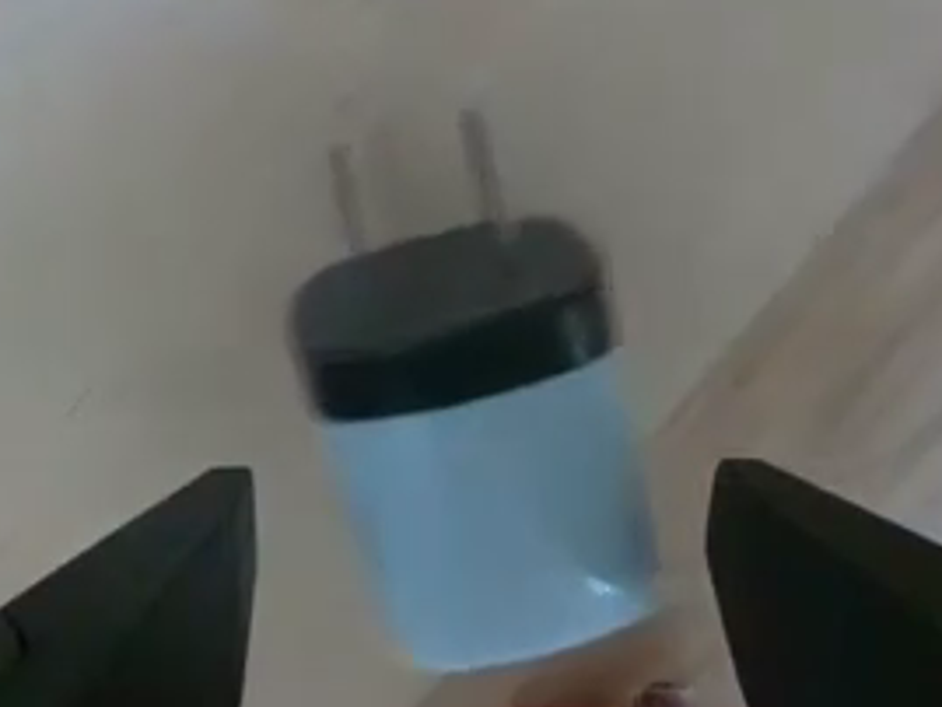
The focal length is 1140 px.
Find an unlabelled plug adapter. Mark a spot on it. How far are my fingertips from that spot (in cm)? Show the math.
Where the fingertips would meet: pixel (498, 514), depth ≈ 11.0 cm
Unlabelled plug adapter: pixel (449, 323), depth ≈ 9.8 cm
Ahead = object depth − fingertip depth = 9.8 − 11.0 = -1.2 cm
Right of the fingertips ≈ -0.5 cm
Down from the fingertips ≈ -1.8 cm
Straight-line distance = √(ahead² + right² + down²) = √((-1.2)² + (-0.5)² + (-1.8)²) = 2.2 cm
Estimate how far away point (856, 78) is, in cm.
12.2
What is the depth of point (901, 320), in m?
0.13
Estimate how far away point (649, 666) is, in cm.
14.2
